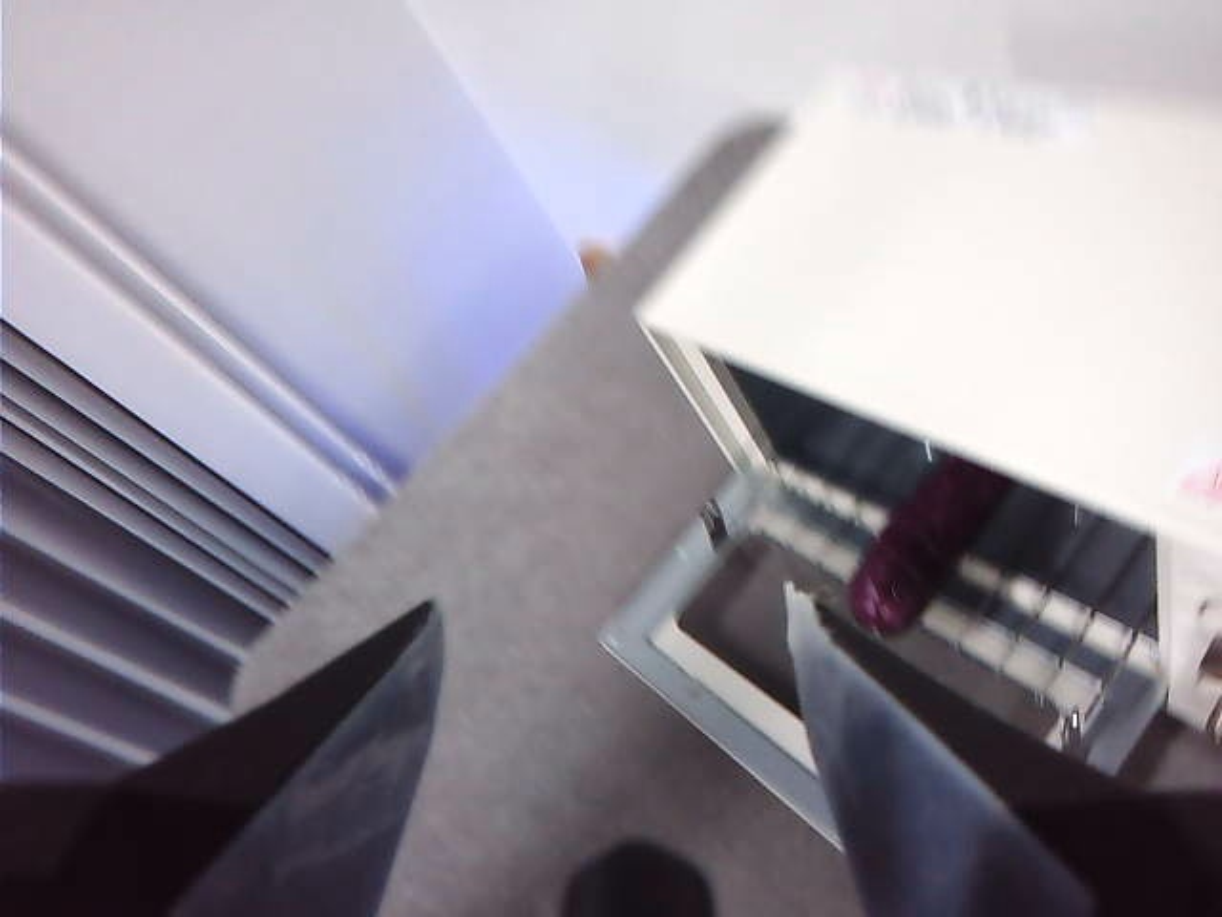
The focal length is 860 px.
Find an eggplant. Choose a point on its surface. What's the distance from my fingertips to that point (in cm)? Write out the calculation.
Where the fingertips would meet: at (625, 621), depth: about 13.4 cm
Eggplant: at (919, 549), depth: about 44.2 cm
Ahead = object depth - fingertip depth = 44.2 - 13.4 = 30.8 cm
Right of the fingertips: about 15.0 cm
Down from the fingertips: about 2.2 cm
Total distance = sqrt(ahead^2 + right^2 + down^2) = sqrt(30.8^2 + 15.0^2 + 2.2^2) = 34.3 cm
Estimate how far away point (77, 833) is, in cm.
5.3
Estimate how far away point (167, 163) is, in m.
1.090
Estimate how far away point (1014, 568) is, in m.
0.477
